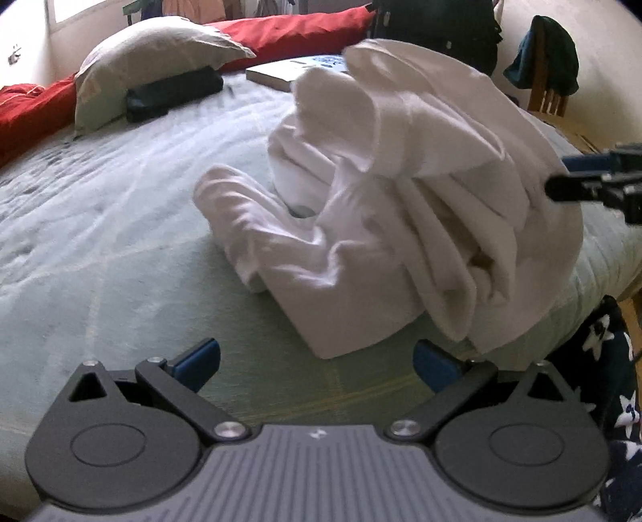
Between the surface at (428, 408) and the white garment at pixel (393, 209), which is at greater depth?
The white garment at pixel (393, 209).
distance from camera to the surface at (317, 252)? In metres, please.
0.167 m.
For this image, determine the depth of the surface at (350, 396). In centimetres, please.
15.7 cm.
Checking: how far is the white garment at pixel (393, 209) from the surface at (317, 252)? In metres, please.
0.050 m.
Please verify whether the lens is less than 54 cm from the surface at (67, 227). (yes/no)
Yes.
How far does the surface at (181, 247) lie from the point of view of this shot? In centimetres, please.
21.8 cm.
